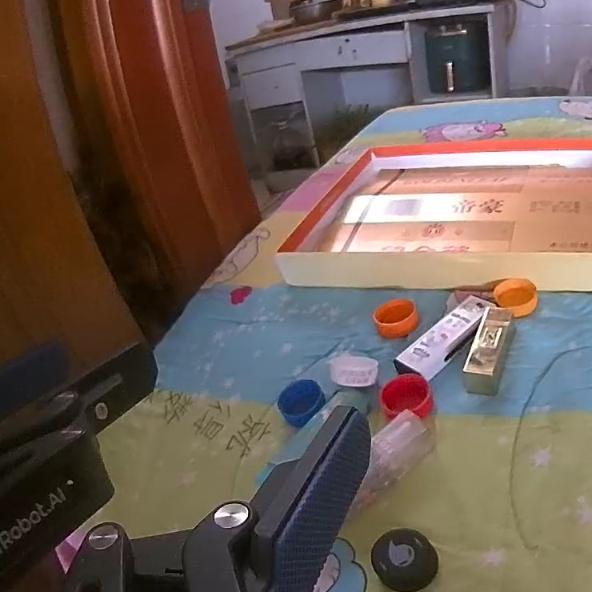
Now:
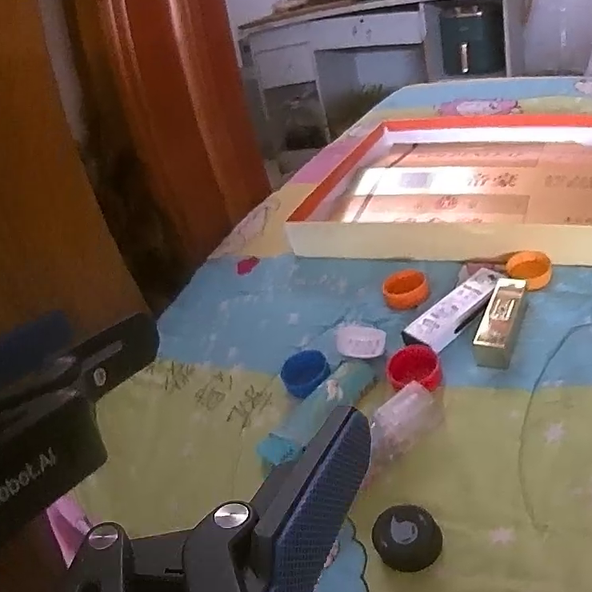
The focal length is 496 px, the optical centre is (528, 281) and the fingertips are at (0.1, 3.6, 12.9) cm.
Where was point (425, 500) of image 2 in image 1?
[420, 524]
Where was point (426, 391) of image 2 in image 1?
[418, 419]
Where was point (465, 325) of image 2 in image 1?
[454, 353]
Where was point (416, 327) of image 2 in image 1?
[407, 356]
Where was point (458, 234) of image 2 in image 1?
[446, 263]
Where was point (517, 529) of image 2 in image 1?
[508, 550]
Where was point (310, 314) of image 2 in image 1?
[303, 344]
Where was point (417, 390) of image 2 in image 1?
[409, 418]
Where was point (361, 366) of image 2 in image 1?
[354, 395]
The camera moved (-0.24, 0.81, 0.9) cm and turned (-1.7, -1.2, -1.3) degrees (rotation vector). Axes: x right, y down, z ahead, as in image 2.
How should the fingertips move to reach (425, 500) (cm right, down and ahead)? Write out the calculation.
In image 1: (420, 524)
Lens distortion: too large to triangulate
Depth by eye ≈ 21.0 cm
Right of the camera ≈ -4.8 cm
Down from the camera ≈ 10.2 cm
Offset = (right, down, depth) - fingertips = (-4.8, 10.2, 21.0) - (0.1, 3.6, 12.9) = (-4.9, 6.6, 8.1) cm
Is that point where the fingertips would close? no
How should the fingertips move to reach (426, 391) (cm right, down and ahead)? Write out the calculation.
In image 1: (418, 419)
Lens distortion: small
Without the rotation = (418, 419) rotated by (1.7, 1.2, 1.3) degrees = (427, 400)
Shift in y = 400 - 391 = 9 px, too small to triangulate
Depth by eye ≈ 24.2 cm
Right of the camera ≈ -5.2 cm
Down from the camera ≈ 5.6 cm
Offset = (right, down, depth) - fingertips = (-5.2, 5.6, 24.2) - (0.1, 3.6, 12.9) = (-5.3, 2.0, 11.3) cm
Is that point where the fingertips would close? no
